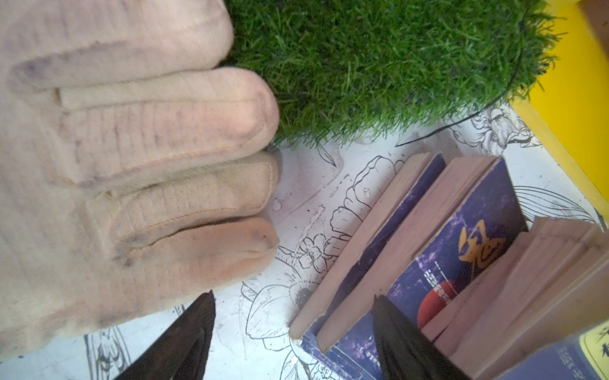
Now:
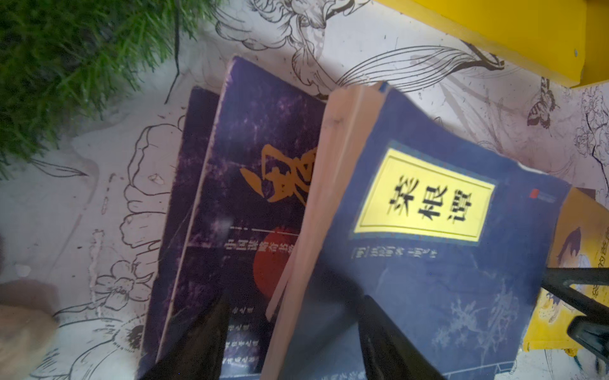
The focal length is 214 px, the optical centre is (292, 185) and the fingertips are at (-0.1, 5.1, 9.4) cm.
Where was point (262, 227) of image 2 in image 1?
[445, 274]
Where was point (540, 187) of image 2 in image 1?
out of view
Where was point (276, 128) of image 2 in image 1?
[492, 212]
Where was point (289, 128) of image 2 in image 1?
[497, 216]
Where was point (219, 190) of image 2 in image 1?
[448, 233]
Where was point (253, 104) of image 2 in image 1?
[491, 190]
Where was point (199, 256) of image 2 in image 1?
[414, 269]
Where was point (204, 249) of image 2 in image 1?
[418, 266]
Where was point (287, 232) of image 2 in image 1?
[453, 287]
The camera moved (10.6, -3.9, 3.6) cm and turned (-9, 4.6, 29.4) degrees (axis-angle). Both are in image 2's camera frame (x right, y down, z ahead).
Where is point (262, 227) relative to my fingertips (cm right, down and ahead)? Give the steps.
Match in image 1: (445, 274)
Lens distortion: small
With the camera's turn undone = (445, 274) rotated by (9, -4.6, -29.4) degrees = (432, 160)
Disparity in x = 432 - 262 = 170 px
Pixels from centre = 432 - 292 = 140 px
Depth = (focal length * move right - pixels from centre * move ahead) / disparity = (214 * 10.6 - 140 * 3.6) / 170 = (2268.4 - 504) / 170 = 1764.4 / 170 = 10.4 cm
Right of the camera = (x - centre x) * depth / focal length = (262 - 292) * 10.4 / 214 = -1.5 cm
Down from the camera = (y - centre y) * depth / focal length = (227 - 185) * 10.4 / 214 = 2.0 cm
From the fingertips = (right, down, depth) - fingertips = (-1.5, 2.0, 10.4) - (-0.1, 5.1, 9.4) = (-1.4, -3.1, 1.0) cm
Between the fingers? no
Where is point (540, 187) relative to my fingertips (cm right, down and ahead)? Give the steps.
Match in image 1: out of view, so can't triangulate
Depth ≈ 13.5 cm
Right of the camera = (x - centre x) * depth / focal length = (540 - 292) * 13.5 / 214 = 15.6 cm
Down from the camera = (y - centre y) * depth / focal length = (187 - 185) * 13.5 / 214 = 0.1 cm
From the fingertips = (right, down, depth) - fingertips = (15.6, 0.1, 13.5) - (-0.1, 5.1, 9.4) = (15.7, -5.0, 4.1) cm
Between the fingers? no
